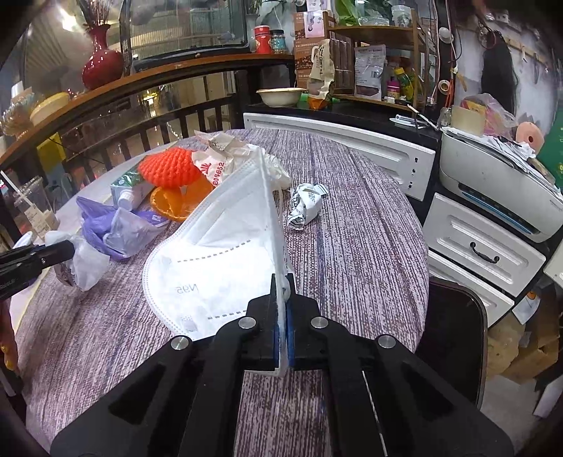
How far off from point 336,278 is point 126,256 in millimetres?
221

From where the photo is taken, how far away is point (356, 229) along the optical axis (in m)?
0.226

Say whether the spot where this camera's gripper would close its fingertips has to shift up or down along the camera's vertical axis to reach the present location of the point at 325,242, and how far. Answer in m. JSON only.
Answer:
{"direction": "up", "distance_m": 0.021}

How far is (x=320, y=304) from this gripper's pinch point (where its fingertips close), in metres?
0.048

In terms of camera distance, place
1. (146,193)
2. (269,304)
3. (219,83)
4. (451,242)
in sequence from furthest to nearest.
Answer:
1. (219,83)
2. (451,242)
3. (146,193)
4. (269,304)

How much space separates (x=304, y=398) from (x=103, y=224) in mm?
262

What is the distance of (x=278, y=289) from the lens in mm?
98

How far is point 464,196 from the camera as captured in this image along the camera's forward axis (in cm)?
40.1

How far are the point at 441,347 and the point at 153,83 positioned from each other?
1.300m

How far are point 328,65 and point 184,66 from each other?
535 mm

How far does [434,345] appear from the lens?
37.7 centimetres

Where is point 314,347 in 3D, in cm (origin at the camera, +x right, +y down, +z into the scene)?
(1.1, 4.3, 6.9)

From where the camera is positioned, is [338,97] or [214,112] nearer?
[338,97]

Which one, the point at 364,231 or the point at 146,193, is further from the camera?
the point at 146,193

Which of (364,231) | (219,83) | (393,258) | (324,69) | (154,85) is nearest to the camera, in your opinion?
(393,258)

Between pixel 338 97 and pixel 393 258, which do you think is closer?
pixel 393 258

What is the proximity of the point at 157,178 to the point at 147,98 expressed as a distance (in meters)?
1.348

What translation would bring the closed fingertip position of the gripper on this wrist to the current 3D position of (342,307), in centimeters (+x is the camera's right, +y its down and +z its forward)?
(4.5, 2.5, 2.7)

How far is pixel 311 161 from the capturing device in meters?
0.374

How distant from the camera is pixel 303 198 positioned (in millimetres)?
225

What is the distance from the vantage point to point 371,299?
15.8 cm

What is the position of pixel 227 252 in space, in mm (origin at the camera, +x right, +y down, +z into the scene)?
(-40, 18, 155)

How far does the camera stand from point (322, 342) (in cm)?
7.1

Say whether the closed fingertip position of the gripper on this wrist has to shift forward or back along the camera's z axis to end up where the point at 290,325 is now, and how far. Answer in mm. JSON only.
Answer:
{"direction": "back", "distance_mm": 49}

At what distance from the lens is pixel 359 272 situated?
7.11 inches

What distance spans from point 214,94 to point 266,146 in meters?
1.247

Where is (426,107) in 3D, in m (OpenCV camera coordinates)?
(0.536, -0.450, 0.584)
